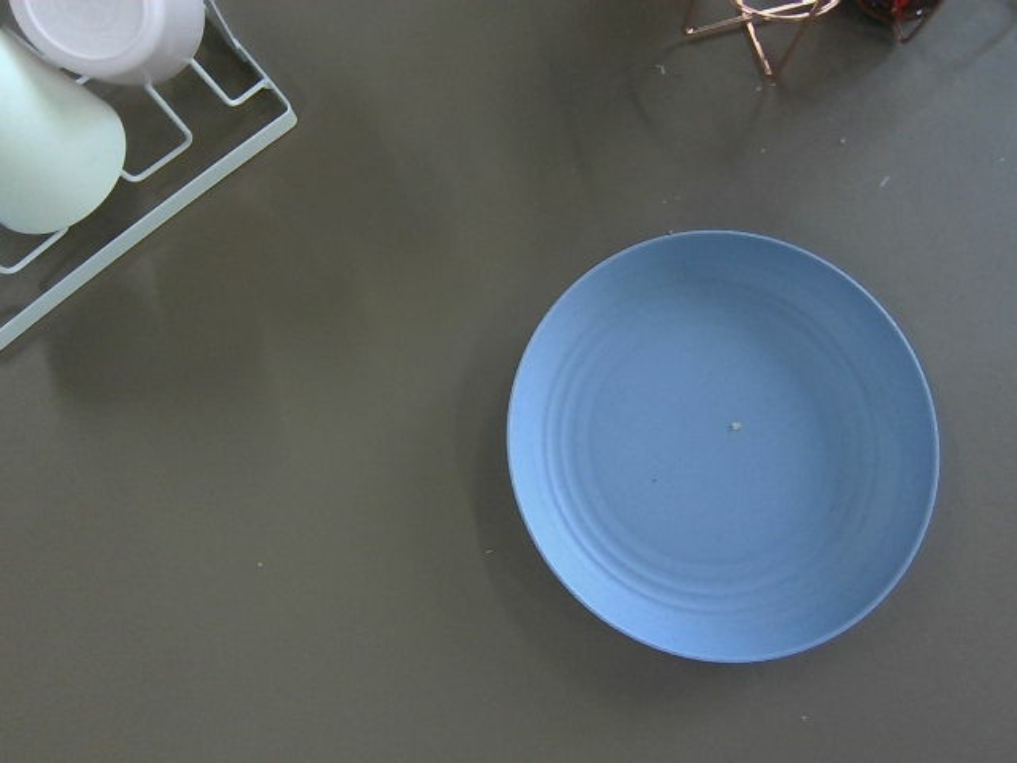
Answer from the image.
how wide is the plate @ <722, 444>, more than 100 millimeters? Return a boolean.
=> true
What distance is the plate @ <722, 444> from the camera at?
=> ~40.9 centimeters
